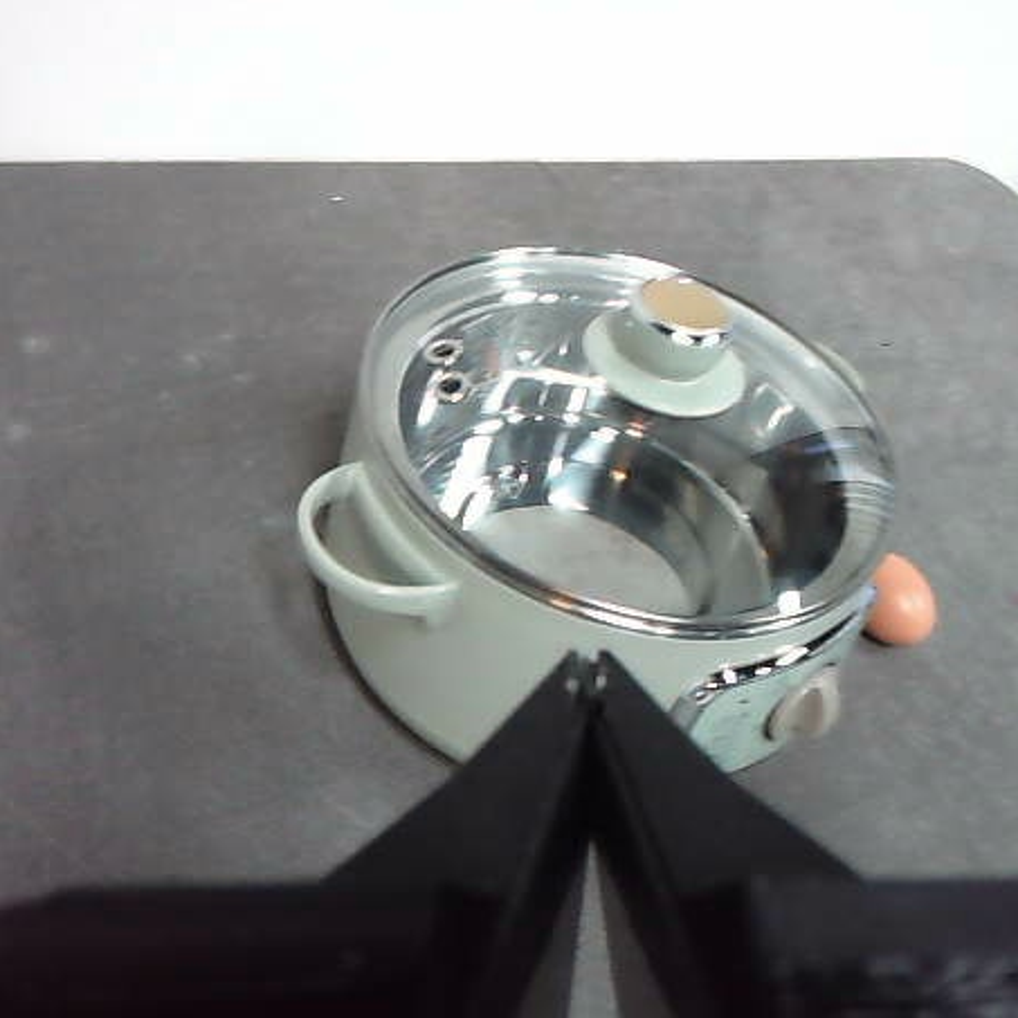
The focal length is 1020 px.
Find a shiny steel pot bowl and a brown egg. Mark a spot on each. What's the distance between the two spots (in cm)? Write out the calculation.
Shiny steel pot bowl: at (598, 457), depth ≈ 55.5 cm
Brown egg: at (902, 614), depth ≈ 55.6 cm
Gap in the image plane ≈ 18.6 cm
Depth gap = 55.6 - 55.5 = 0.1 cm
Straight-line distance = √(gap in the image plane² + depth gap²) = √(18.6² + 0.1²) = 18.6 cm
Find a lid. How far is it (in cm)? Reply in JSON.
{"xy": [657, 461], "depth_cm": 55.5}
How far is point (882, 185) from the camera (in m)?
1.03
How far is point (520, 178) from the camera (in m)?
0.84
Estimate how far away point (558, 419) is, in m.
0.53
